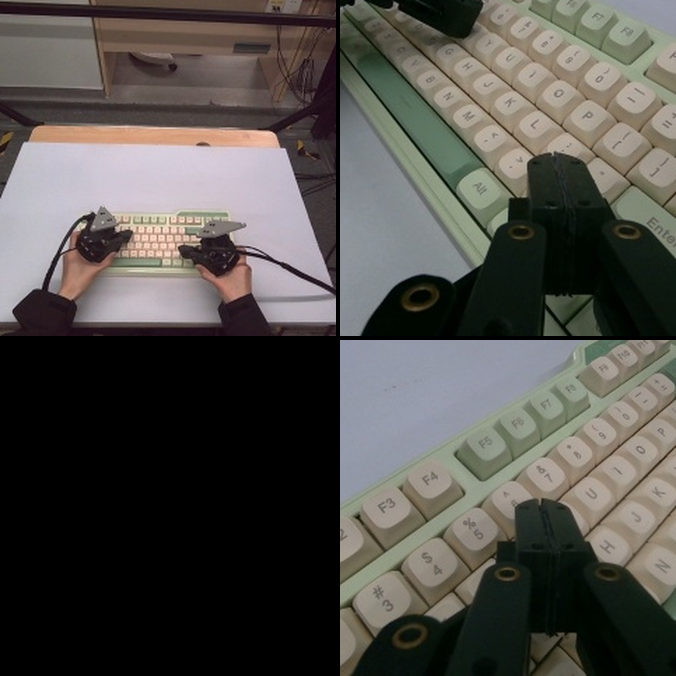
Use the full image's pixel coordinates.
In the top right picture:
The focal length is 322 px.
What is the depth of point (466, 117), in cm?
15.5
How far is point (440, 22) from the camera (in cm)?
17.0
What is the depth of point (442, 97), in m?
0.165
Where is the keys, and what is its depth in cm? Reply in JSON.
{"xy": [582, 118], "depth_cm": 14.1}
